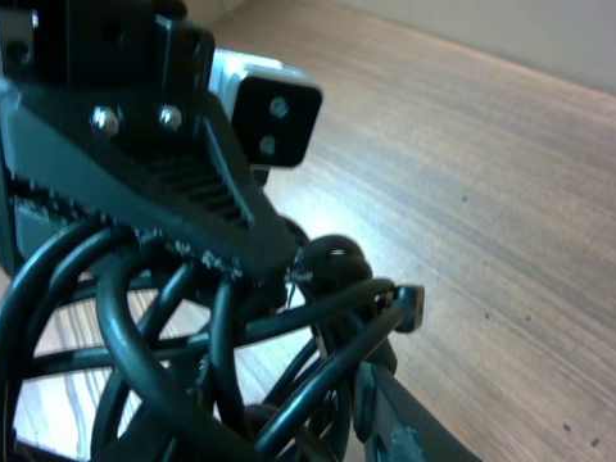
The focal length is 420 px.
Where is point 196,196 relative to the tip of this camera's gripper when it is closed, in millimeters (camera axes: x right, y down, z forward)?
(-26, -44, 17)

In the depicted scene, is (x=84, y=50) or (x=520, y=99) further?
(x=520, y=99)

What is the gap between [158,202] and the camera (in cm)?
9.8

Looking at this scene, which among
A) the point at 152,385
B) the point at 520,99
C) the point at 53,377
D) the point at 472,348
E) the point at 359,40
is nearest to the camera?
the point at 152,385

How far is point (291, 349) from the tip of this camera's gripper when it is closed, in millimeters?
291

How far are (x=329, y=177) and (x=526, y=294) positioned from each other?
0.235 m

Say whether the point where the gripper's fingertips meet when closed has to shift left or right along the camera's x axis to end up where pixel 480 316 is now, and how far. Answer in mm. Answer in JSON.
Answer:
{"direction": "right", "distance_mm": 148}

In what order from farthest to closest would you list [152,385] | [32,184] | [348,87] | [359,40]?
[359,40], [348,87], [32,184], [152,385]

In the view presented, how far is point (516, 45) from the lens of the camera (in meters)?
0.502

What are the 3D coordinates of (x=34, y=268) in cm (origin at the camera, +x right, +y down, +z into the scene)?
(-6.3, 0.9, 9.3)

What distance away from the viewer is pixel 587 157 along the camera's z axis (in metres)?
0.414

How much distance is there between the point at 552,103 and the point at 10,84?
1.664 ft

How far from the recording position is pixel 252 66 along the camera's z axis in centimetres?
17.2

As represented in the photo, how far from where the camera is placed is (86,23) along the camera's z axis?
11.6cm

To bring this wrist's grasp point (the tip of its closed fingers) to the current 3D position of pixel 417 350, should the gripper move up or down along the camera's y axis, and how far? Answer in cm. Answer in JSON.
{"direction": "down", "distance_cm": 6.5}

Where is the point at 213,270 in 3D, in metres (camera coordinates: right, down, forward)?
(-0.023, 0.010, 0.101)

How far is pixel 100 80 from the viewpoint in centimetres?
12.3

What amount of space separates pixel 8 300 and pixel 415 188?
0.403m

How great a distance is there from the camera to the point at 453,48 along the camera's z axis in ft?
1.835

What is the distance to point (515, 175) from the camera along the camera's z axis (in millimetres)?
423

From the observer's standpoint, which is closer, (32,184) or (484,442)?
(32,184)

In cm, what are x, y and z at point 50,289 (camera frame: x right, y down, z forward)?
(-6.0, 1.4, 9.5)

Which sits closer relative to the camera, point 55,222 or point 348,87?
point 55,222

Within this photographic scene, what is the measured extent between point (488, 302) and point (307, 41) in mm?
495

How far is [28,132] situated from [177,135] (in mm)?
40

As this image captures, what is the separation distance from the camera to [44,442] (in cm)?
38.4

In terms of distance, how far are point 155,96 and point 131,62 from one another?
1.4cm
